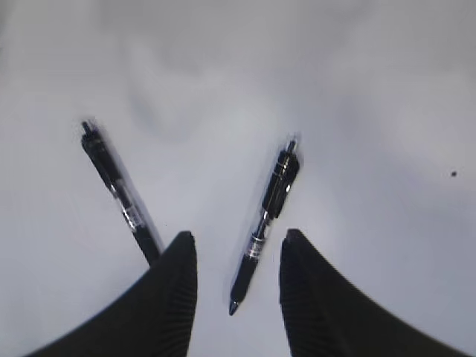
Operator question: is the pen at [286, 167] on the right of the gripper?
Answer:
yes
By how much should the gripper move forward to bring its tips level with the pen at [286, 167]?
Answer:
12.0 cm
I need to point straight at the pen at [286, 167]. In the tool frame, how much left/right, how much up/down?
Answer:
right: 3.6 cm, down: 3.0 cm
